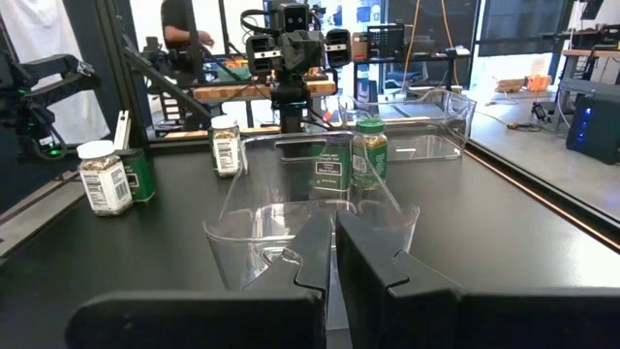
As viewed by the camera, the lid @ (95,149) sits, relative to the gripper fingers, on the left.
Side of the green-lidded spice jar @ (132,155) the gripper is on (as seen in the image): right
Relative to the gripper, the white-lidded jar @ (102,169) is on the left.
